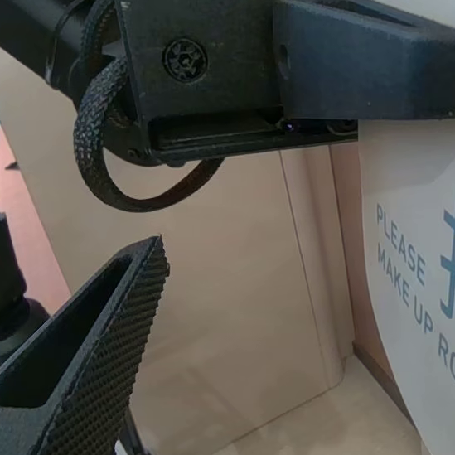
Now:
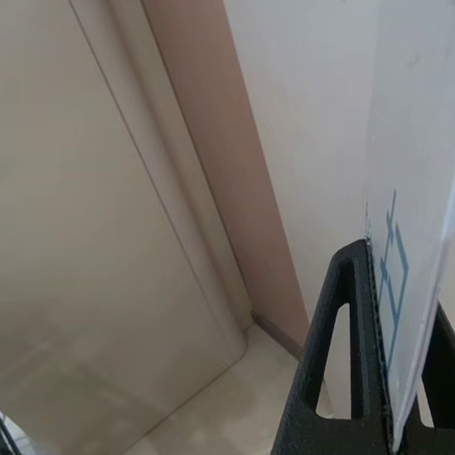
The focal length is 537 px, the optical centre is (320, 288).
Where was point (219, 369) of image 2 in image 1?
[313, 392]
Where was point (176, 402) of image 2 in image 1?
[267, 416]
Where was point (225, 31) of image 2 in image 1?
hidden
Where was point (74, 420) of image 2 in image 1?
[175, 416]
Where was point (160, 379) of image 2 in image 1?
[258, 392]
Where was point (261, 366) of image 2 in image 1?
[355, 397]
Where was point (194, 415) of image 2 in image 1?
[282, 433]
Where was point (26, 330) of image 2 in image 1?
[154, 325]
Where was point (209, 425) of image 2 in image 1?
[295, 446]
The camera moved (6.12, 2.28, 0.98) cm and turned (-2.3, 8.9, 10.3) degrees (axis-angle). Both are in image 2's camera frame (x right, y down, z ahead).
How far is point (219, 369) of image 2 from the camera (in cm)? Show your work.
In image 1: (313, 392)
Lens distortion: small
Without the rotation = (313, 392) rotated by (2.3, -8.9, -10.3) degrees = (247, 378)
Parallax in x = 247 - 219 = 28 px
Pixels from centre = 247 - 320 = -73 px
Depth = (focal length * move right - pixels from centre * move ahead) / parallax = (537 * 6.12 - (-73) * 0.98) / 28 = (3286.44 - (-71.54)) / 28 = 3357.98 / 28 = 119.9 cm
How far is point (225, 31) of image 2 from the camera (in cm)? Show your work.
In image 1: hidden, so can't triangulate
Depth ≈ 64.9 cm
